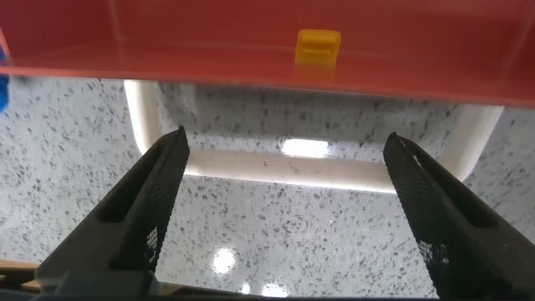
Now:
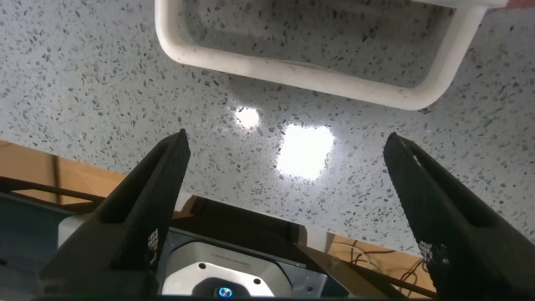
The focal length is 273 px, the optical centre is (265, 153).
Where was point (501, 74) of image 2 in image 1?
[506, 163]
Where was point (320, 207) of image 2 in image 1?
[335, 288]
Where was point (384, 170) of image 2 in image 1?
[396, 253]
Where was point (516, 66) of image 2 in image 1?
[520, 154]
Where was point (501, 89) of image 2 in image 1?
[507, 175]
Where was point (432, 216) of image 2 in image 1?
on the gripper
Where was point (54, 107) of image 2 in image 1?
[54, 228]
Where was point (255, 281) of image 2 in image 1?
out of view
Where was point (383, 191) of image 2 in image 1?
[396, 270]
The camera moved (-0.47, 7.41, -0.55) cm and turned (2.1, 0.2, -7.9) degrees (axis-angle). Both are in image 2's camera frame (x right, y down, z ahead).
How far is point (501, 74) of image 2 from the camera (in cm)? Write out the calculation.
In image 1: (506, 163)
Lens distortion: small
With the camera's turn undone = (506, 163) rotated by (-2.1, -0.2, 7.9) degrees = (501, 206)
Parallax in y = 206 - 74 = 132 px
Pixels from centre = 206 - 153 = 53 px
Depth = (focal length · move down - pixels from centre · move ahead) / parallax = (273 · 7.41 - 53 · (-0.55)) / 132 = (2022.93 - (-29.15)) / 132 = 2052.08 / 132 = 15.5 cm
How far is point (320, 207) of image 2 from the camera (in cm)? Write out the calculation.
In image 1: (335, 288)
Lens distortion: small
With the camera's turn undone = (335, 288) rotated by (-2.1, -0.2, 7.9) degrees = (315, 309)
Parallax in y = 309 - 207 = 102 px
Pixels from centre = 309 - 153 = 156 px
Depth = (focal length · move down - pixels from centre · move ahead) / parallax = (273 · 7.41 - 156 · (-0.55)) / 102 = (2022.93 - (-85.8)) / 102 = 2108.73 / 102 = 20.7 cm
